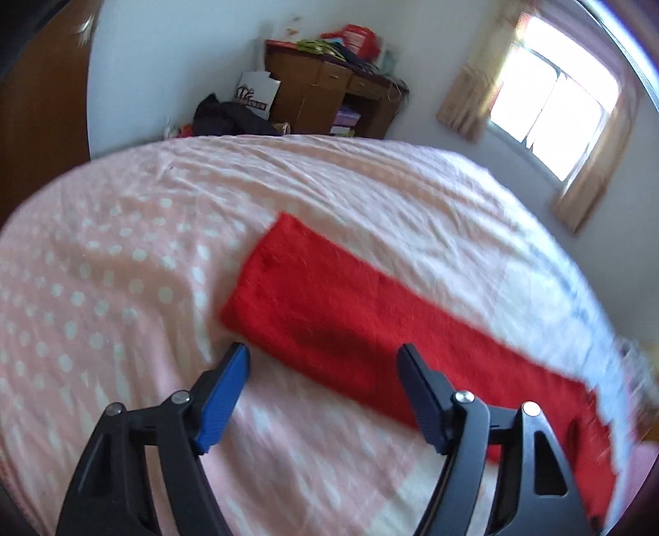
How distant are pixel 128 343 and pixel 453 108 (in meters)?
2.330

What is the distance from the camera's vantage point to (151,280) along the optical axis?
0.114 m

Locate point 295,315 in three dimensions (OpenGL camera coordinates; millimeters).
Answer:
(-13, -17, -130)

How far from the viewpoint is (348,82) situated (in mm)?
1295

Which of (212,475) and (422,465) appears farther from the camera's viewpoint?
(422,465)

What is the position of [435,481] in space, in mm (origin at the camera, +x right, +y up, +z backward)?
(65, -113, -98)

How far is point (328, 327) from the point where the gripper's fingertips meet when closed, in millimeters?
12

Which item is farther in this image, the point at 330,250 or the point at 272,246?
the point at 330,250

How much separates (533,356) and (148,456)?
35.0cm

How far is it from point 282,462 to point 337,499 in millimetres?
32

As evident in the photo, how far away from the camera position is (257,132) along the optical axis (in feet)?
4.042

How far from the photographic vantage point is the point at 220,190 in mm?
181

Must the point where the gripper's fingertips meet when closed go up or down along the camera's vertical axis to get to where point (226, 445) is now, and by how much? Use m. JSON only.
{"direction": "down", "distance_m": 0.033}

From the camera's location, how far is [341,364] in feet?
0.401

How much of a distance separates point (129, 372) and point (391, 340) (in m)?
0.138

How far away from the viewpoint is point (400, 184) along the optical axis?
1.001 feet

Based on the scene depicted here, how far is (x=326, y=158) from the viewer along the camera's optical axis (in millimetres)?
285

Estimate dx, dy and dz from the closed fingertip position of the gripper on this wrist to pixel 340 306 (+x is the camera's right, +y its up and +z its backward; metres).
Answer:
(0.011, 0.021, -0.012)

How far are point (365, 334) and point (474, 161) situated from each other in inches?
88.51

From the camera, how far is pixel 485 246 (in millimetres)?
321

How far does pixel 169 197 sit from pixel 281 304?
0.404 ft

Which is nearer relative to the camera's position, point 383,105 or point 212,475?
point 212,475

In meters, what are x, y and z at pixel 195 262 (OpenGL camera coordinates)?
(-0.071, 0.011, -0.130)

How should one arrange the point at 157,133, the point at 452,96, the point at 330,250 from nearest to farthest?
the point at 330,250
the point at 157,133
the point at 452,96

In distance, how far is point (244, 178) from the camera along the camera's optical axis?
0.649 ft

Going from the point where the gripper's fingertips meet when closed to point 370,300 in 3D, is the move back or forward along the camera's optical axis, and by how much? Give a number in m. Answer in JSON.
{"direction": "forward", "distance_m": 0.024}

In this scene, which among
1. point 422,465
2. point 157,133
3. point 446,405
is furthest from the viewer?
point 157,133
